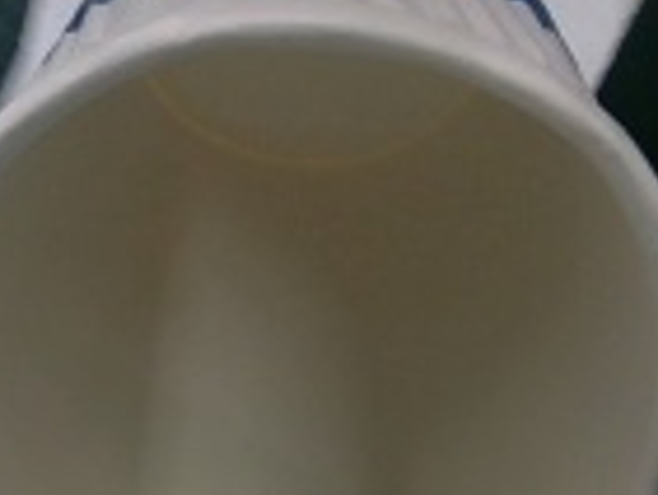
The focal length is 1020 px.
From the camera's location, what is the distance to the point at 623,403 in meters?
0.093

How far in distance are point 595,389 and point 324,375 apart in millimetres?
48

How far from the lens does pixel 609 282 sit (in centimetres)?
9.3

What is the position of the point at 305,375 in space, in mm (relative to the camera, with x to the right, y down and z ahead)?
(-4, 17, 137)

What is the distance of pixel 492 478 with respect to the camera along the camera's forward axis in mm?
105

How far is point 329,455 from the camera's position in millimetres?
124

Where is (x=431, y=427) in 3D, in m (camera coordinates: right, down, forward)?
(0.011, 0.021, 0.120)

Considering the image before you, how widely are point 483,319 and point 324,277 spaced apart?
0.121 feet

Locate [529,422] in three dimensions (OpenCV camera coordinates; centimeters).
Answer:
(1.9, 1.7, 10.4)

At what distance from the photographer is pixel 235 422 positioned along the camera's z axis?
12.8 cm

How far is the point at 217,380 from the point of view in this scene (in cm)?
13.4

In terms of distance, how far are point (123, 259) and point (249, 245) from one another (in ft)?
0.085

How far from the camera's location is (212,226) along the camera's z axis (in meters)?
0.159

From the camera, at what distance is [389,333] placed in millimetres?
138

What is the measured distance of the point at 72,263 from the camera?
0.395 ft
